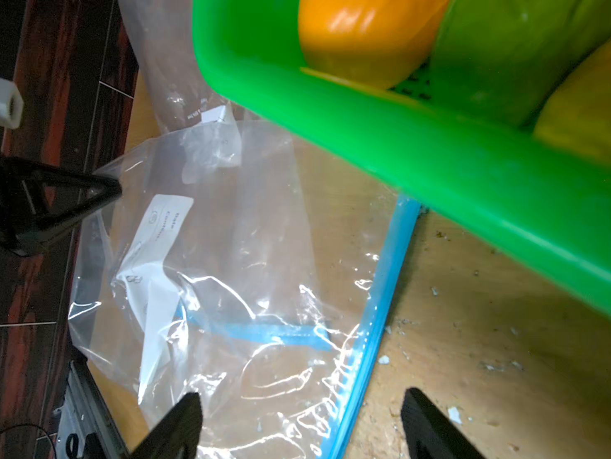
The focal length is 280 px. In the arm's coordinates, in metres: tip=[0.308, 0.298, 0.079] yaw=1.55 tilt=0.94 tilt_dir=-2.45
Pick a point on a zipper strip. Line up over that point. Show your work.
Zipper strip: pixel (365, 345)
Spot straight below the gripper: (387, 371)
Error right in the picture ≈ -0.011 m
Error up in the picture ≈ 0.012 m
Picture right, in the arm's axes = (cos(yaw), sin(yaw)) = (cos(1.55), sin(1.55)) = (0.021, 1.000)
Picture up, in the arm's axes = (-sin(yaw), cos(yaw)) = (-1.000, 0.021)
Move = error right × picture right + error up × picture up = -0.011 × (0.021, 1.000) + 0.012 × (-1.000, 0.021) = (-0.012, -0.011) m
Goal = tip + move = (0.308, 0.298) + (-0.012, -0.011) = (0.296, 0.287) m
Length of the move = √((-0.012)² + (-0.011)²) = 0.016 m
Already lined up (within 0.02 m)? 0.016 < 0.02, so yes
